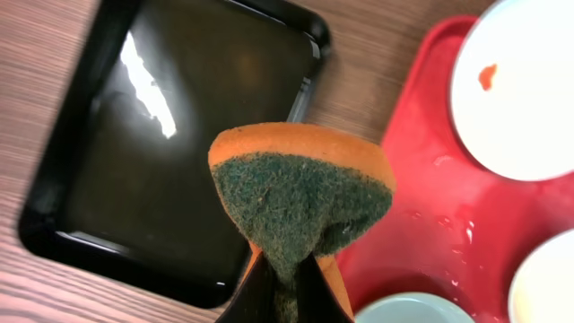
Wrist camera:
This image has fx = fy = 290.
### Which sits further from the lens, point (36, 246) or point (276, 182)?
point (36, 246)

### please estimate depth for point (516, 290)
In millimeters, please. Digits only.
310

### Say the depth of point (400, 180). In millimeters, please. Digits only.
298

### need distance point (516, 290) to point (179, 106)
In millimeters, please. Digits only.
397

### Estimate the camera's range to point (502, 112). In millimeters, please. Digits only.
296

### I'm wondering how far point (400, 180) is from point (409, 282). In millimeters, please. Digits only.
109

